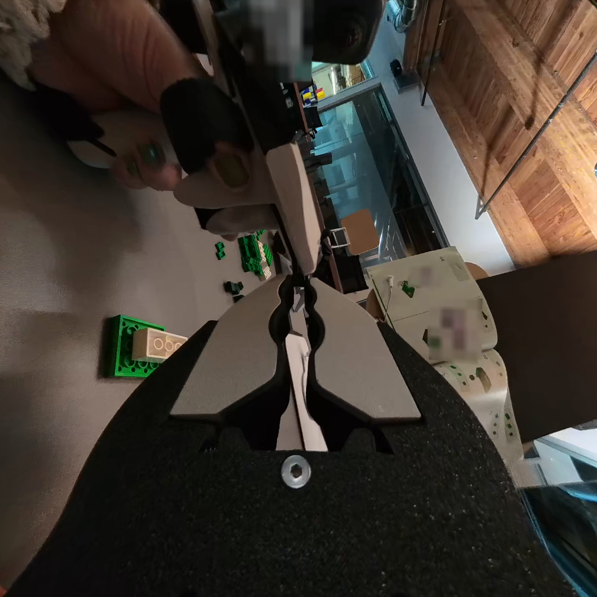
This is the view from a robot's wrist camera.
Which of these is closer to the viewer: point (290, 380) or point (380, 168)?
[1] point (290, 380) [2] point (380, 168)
1
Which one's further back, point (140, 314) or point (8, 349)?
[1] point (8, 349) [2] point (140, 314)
2
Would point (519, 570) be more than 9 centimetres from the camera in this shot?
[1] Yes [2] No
2
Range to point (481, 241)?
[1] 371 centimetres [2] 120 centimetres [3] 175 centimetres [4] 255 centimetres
1
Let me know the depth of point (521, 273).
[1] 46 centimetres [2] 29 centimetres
1
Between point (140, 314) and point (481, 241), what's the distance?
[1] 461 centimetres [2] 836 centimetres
1
